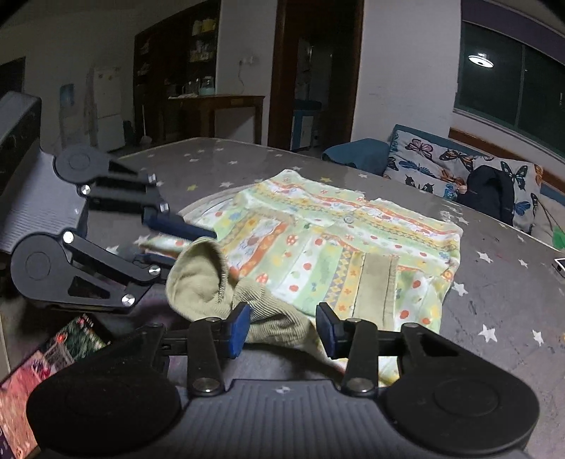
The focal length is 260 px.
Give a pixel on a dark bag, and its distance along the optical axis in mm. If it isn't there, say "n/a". column 491, row 190, 1065 millimeters
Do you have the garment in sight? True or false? True
